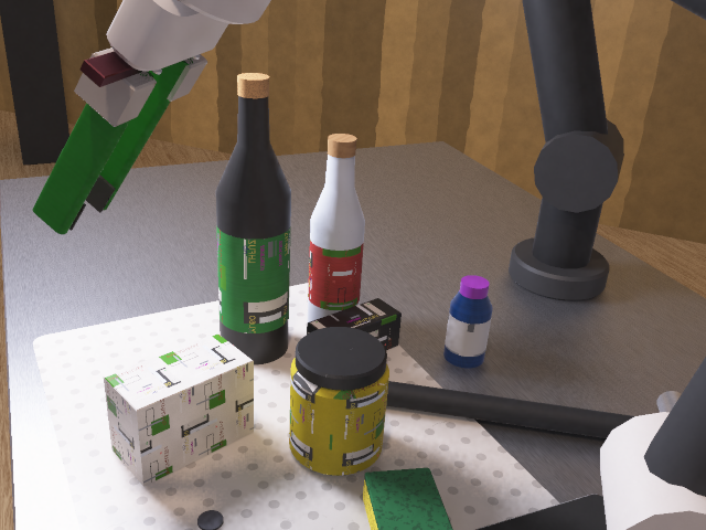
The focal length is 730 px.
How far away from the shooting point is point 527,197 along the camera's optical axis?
1288 millimetres

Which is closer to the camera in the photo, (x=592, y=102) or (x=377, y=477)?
(x=377, y=477)

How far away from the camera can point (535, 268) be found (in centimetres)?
96.1

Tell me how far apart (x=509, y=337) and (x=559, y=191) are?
0.632 ft

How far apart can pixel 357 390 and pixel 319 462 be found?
0.264ft

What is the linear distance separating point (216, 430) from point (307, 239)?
1.532 ft

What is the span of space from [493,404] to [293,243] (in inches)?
17.60

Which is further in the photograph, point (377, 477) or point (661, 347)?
point (661, 347)

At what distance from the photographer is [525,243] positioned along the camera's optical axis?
1030 mm

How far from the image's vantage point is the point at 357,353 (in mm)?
631

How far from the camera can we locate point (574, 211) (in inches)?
35.97

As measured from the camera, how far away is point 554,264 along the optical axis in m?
0.97

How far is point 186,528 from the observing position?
0.59 metres

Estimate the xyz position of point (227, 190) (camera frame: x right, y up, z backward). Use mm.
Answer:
(-122, 72, -714)

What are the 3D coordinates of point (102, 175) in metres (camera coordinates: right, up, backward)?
(-0.140, 0.050, -0.408)

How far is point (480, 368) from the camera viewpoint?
32.03 inches

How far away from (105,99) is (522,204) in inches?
39.65

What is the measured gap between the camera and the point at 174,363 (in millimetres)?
646

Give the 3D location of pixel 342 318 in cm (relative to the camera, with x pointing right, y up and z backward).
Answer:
(-1.1, -5.9, -80.3)

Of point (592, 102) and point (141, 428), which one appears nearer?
point (141, 428)

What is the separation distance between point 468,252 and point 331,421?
1.698 ft
